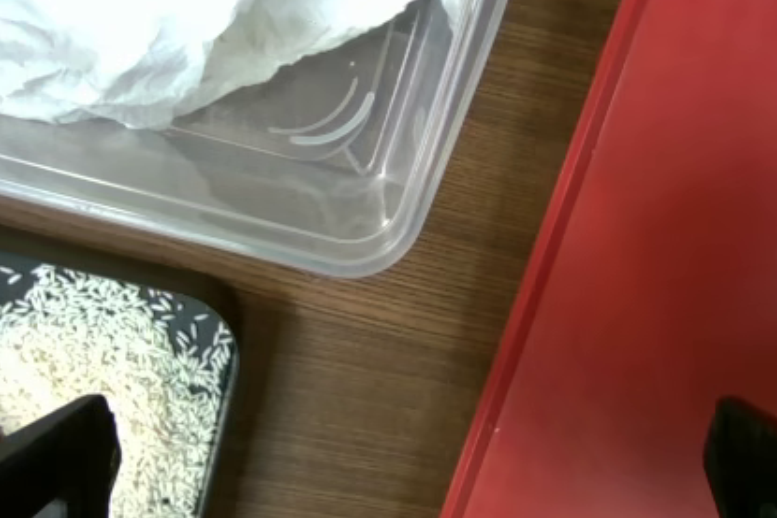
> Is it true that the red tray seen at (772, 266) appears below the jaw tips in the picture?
No.
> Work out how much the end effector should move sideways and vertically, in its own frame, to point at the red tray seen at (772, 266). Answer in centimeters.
It's 16.0 centimeters right and 6.9 centimeters down in the gripper's frame.
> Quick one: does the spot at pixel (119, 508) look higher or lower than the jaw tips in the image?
In the image, the spot at pixel (119, 508) appears lower than the jaw tips.
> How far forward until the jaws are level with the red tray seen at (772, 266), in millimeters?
Looks like 163 millimeters.
